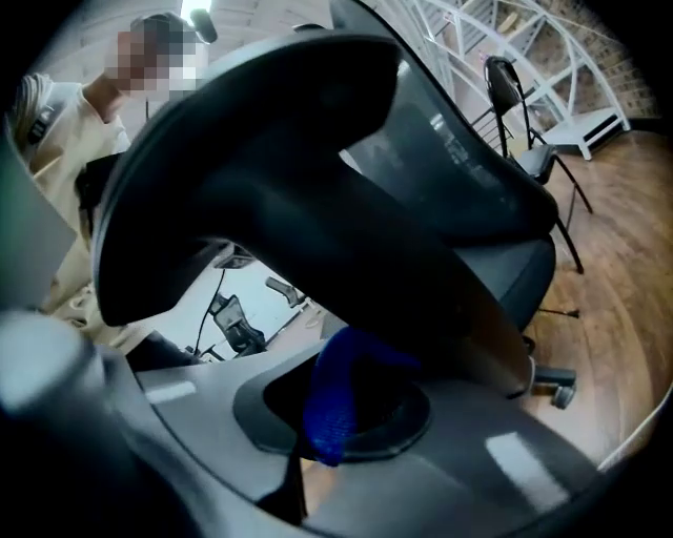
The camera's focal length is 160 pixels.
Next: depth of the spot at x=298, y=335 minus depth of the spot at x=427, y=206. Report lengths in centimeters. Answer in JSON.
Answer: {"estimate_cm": 195}
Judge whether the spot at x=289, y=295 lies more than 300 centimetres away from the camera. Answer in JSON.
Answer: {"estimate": false}
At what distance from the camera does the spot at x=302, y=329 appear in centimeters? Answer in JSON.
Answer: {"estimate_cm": 244}
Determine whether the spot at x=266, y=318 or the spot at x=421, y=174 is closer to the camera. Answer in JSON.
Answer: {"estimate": "spot at x=421, y=174"}
